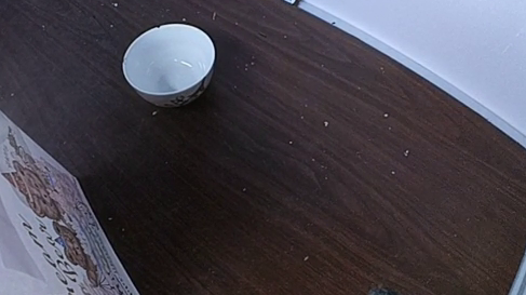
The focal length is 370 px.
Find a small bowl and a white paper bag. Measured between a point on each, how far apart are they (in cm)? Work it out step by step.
Small bowl: at (170, 59), depth: about 49.9 cm
White paper bag: at (30, 235), depth: about 20.7 cm
Difference across the image: about 16.8 cm
Depth difference = 49.9 - 20.7 = 29.2 cm
Total distance = sqrt(difference across the image^2 + depth difference^2) = sqrt(16.8^2 + 29.2^2) = 33.7 cm
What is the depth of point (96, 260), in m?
0.310
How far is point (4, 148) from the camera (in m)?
0.253
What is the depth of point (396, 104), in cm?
45.9
